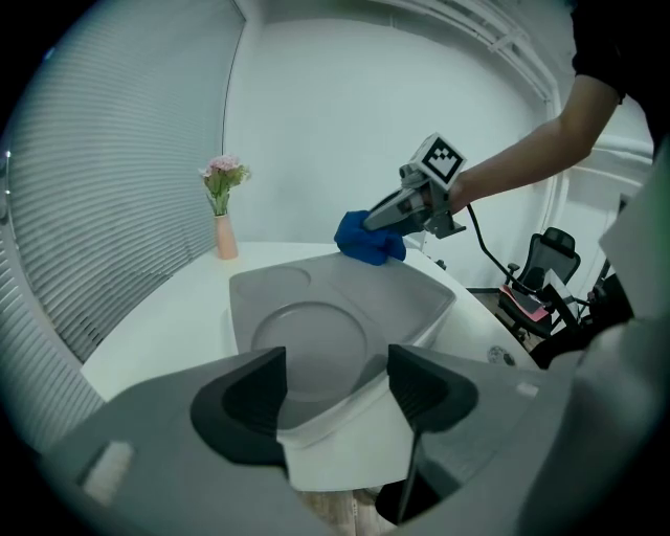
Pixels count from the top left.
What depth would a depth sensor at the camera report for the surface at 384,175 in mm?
976 mm
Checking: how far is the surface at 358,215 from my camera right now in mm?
262 mm
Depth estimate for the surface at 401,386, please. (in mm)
69 mm
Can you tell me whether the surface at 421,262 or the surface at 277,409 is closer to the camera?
the surface at 277,409
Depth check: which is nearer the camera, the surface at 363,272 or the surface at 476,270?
the surface at 363,272
